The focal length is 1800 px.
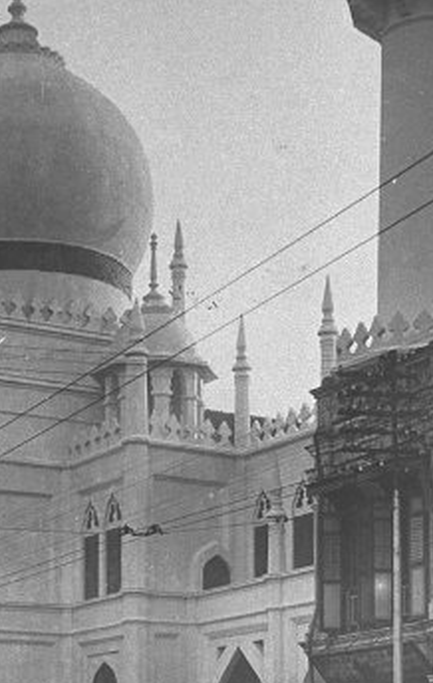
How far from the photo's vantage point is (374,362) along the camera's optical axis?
60.8 ft

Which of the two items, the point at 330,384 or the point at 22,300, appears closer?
the point at 330,384

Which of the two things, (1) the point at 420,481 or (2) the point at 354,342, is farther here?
(2) the point at 354,342

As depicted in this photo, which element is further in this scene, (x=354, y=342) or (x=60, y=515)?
(x=60, y=515)

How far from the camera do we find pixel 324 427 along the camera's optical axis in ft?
62.9

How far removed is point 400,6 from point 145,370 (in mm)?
7220

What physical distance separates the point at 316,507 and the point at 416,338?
17.4ft

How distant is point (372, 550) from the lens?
1688 cm

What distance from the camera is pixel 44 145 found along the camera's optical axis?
30.0 metres

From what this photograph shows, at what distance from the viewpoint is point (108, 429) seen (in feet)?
95.9

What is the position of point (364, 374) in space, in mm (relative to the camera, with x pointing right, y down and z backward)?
(1382, 307, -16903)

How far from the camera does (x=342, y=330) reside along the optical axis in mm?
21143

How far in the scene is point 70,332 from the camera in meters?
30.0

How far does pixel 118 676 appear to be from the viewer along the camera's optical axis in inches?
1132

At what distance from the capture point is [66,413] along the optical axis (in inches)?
1199

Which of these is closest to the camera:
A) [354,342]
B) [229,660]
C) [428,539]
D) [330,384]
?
[428,539]

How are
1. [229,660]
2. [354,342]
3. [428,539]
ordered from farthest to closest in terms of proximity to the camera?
[229,660] → [354,342] → [428,539]

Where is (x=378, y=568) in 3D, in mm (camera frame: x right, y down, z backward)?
(1519, 2134, -16924)

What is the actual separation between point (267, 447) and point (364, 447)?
44.0 ft

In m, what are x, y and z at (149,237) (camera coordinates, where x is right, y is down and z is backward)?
(-1.19, -1.86, -32.28)

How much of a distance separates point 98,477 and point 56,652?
2921 millimetres

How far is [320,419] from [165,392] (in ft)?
38.3

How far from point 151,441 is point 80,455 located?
121cm
